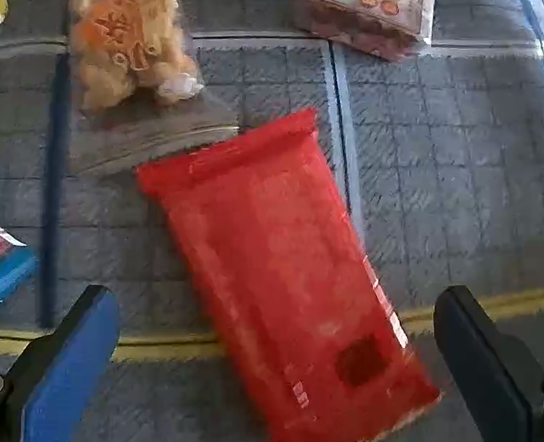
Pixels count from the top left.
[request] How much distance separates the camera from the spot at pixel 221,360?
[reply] roughly 5.5 inches
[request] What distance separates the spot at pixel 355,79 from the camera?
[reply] roughly 6.5 inches
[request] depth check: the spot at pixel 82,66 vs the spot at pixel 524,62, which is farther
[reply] the spot at pixel 524,62
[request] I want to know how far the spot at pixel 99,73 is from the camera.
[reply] roughly 5.4 inches
